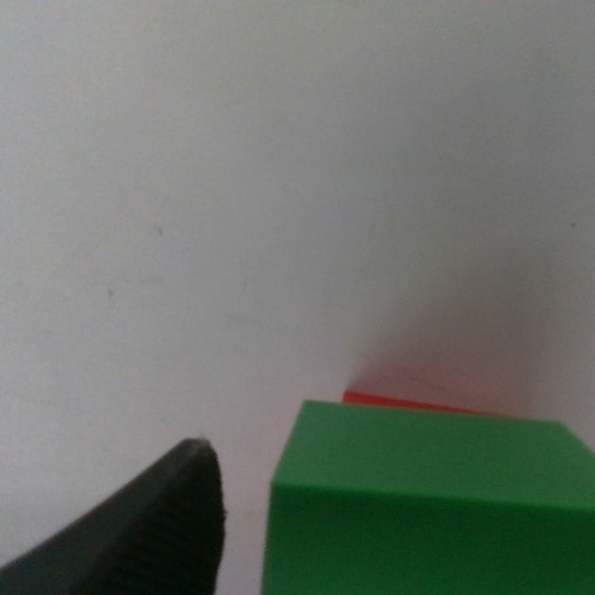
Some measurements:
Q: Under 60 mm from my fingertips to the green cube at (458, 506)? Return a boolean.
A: True
